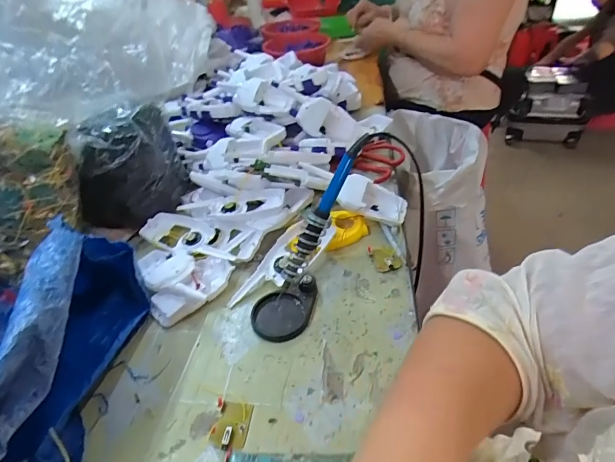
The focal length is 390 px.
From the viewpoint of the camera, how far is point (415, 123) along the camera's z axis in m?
1.01

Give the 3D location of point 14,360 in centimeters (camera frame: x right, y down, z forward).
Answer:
(-21.1, 9.3, 28.3)

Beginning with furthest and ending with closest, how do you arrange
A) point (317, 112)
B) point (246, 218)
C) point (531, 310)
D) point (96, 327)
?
point (317, 112)
point (246, 218)
point (96, 327)
point (531, 310)

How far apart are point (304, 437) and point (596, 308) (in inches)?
10.25

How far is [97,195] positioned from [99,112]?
0.393 ft

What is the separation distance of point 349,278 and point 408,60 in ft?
2.60

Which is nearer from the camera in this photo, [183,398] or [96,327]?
[183,398]

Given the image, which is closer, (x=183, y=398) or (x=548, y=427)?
(x=548, y=427)

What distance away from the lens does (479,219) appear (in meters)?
1.05

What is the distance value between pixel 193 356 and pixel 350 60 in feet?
3.32

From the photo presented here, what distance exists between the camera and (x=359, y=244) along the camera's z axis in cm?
54.7

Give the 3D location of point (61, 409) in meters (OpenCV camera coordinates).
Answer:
(-0.232, 0.168, 0.370)

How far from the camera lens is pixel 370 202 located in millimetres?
562

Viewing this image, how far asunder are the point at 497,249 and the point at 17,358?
209.2 cm

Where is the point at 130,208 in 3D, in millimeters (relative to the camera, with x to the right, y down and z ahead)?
(-260, -33, 577)

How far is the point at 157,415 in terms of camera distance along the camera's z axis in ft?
1.29

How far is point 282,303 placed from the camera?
1.561 feet

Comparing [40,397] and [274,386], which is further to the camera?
[274,386]

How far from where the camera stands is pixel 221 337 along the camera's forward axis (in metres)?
0.45

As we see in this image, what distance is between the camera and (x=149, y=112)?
601mm

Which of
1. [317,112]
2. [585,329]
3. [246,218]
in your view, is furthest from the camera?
[317,112]

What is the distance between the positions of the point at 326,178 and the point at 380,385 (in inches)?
11.77

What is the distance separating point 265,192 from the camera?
59.6 cm
